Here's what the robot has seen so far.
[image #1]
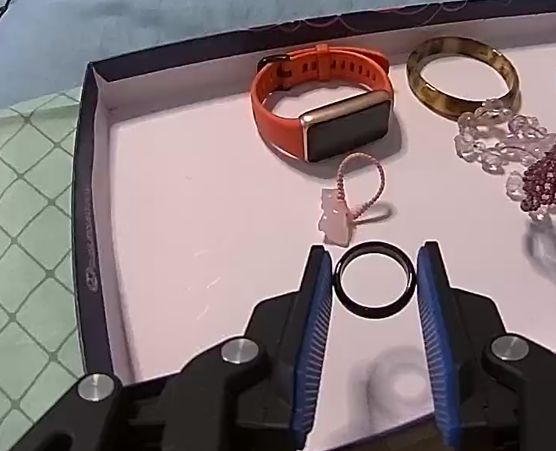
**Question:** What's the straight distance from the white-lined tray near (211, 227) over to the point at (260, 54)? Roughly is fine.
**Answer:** 9 cm

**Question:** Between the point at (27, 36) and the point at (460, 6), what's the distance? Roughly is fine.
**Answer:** 37 cm

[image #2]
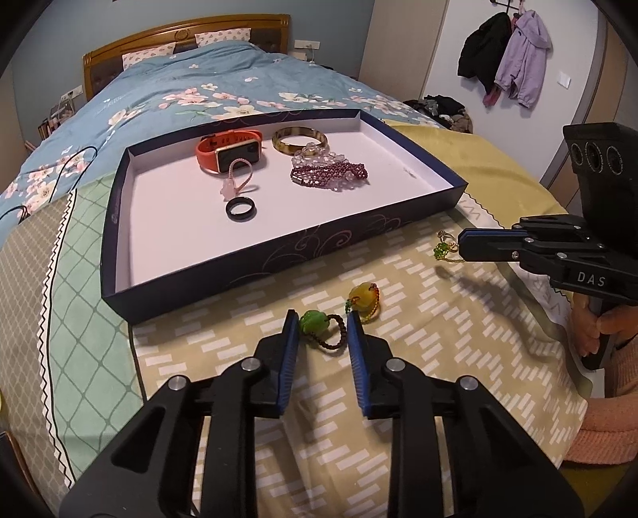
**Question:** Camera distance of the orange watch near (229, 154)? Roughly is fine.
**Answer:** 19 cm

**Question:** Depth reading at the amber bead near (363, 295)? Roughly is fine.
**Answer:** 14 cm

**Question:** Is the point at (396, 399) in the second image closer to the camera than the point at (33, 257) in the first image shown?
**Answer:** yes

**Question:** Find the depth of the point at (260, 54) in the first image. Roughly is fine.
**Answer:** 23 cm

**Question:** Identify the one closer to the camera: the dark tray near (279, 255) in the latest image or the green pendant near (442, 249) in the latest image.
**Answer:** the dark tray

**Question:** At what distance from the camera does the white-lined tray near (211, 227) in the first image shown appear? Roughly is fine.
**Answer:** 20 cm

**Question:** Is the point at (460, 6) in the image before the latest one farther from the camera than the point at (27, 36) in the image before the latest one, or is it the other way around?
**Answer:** the point at (27, 36) in the image before the latest one

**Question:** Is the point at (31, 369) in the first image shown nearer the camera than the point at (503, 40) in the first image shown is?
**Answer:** yes

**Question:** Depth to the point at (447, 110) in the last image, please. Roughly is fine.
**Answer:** 131 cm

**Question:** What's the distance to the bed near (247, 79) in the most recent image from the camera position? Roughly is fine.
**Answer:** 83 cm

